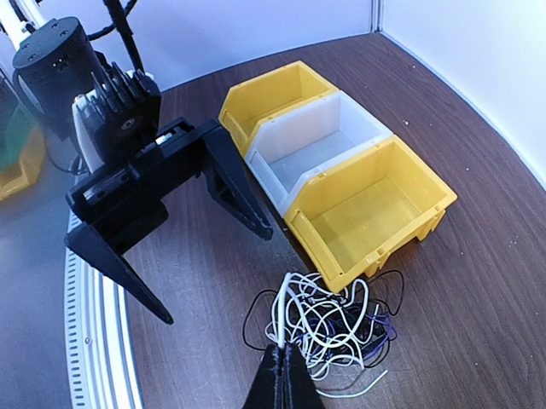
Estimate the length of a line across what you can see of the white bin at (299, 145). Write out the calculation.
Physical size: about 18.4 cm
Opposite edges: (258, 181), (359, 105)
Size in the image = sqrt((359 - 258)^2 + (181 - 105)^2) = 126 px
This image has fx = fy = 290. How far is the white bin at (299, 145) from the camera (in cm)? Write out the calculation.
Distance from the camera = focal length * physical size / size in the image = 290 * 18.4 / 126 = 42.3 cm
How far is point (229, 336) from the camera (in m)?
0.322
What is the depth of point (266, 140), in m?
0.414
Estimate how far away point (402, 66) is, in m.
0.575
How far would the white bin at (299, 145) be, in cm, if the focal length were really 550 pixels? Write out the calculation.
Distance from the camera = focal length * physical size / size in the image = 550 * 18.4 / 126 = 80.3 cm
